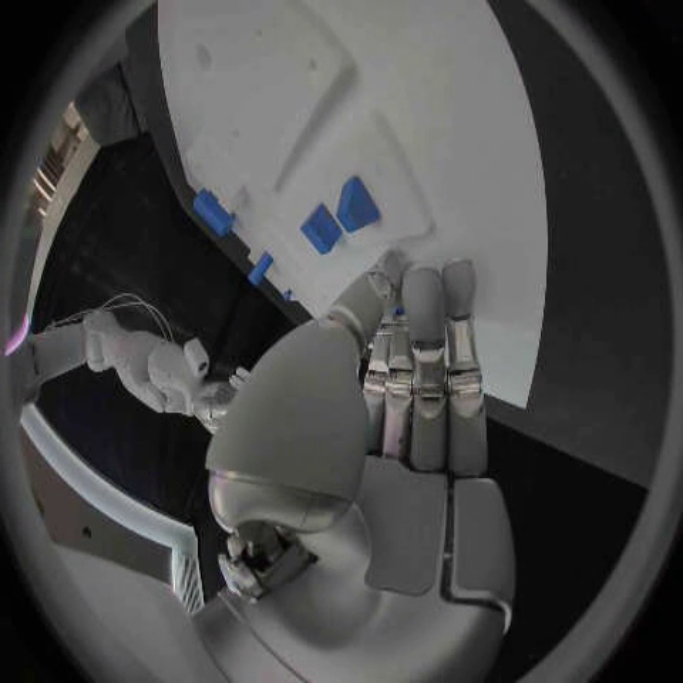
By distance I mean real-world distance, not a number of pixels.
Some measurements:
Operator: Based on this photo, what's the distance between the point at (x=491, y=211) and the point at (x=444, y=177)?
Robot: About 2.3 centimeters apart.
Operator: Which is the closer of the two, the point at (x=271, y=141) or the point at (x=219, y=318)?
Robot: That would be the point at (x=271, y=141).
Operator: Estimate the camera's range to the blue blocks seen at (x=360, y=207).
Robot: Its depth is about 8.4 centimeters.
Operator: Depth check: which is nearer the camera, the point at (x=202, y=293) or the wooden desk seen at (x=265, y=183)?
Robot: I can't see the wooden desk here.
